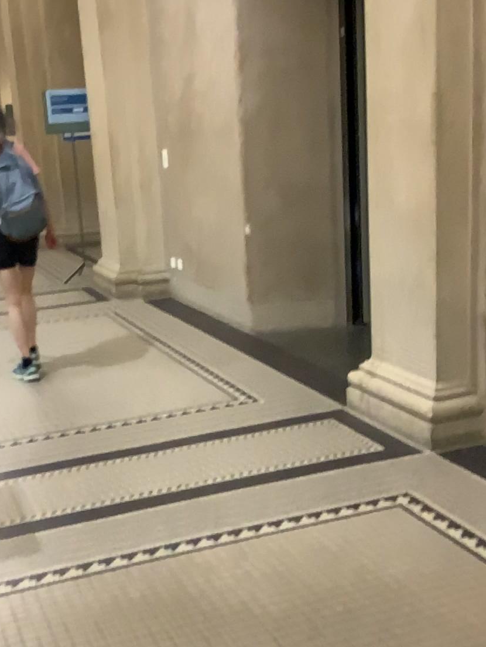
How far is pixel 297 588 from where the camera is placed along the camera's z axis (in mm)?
2920

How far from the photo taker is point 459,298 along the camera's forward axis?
4.11m

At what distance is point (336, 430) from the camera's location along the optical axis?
433 centimetres

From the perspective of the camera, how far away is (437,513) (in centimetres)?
340

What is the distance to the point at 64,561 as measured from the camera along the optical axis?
10.3ft

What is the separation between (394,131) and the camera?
4197 millimetres

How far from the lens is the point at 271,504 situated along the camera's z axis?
3.56m

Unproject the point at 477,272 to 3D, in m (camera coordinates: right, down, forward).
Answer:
(1.00, -0.22, 4.09)

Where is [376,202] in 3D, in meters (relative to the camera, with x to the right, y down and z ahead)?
(0.62, -0.57, 4.42)

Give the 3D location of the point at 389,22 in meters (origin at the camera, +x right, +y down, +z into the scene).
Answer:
(0.62, -1.29, 4.06)

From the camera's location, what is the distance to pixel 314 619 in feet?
8.99

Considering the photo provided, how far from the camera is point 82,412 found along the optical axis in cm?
476
